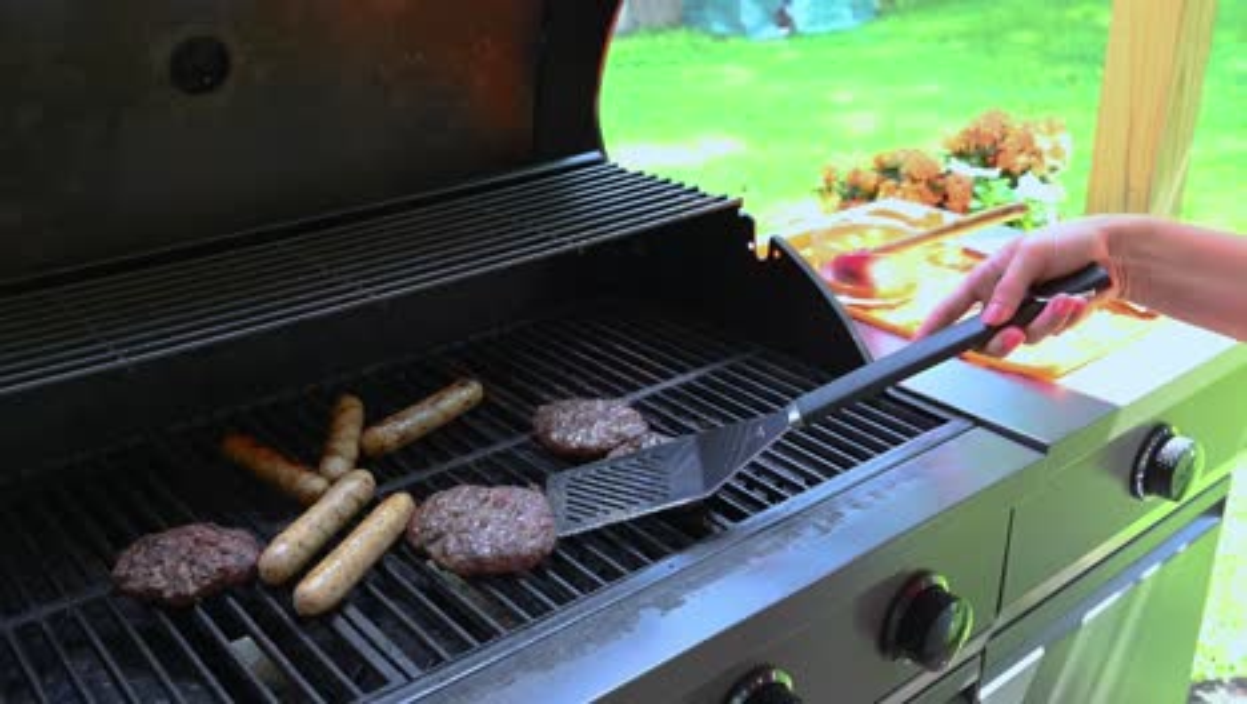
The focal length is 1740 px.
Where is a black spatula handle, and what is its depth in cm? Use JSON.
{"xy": [939, 348], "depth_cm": 118.2}
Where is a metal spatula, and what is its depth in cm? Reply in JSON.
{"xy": [755, 436], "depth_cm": 115.9}
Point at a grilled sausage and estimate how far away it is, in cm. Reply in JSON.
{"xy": [353, 556], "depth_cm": 109.3}
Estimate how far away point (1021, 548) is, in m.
1.220
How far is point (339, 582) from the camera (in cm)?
107.4
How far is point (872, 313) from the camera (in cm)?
141.3
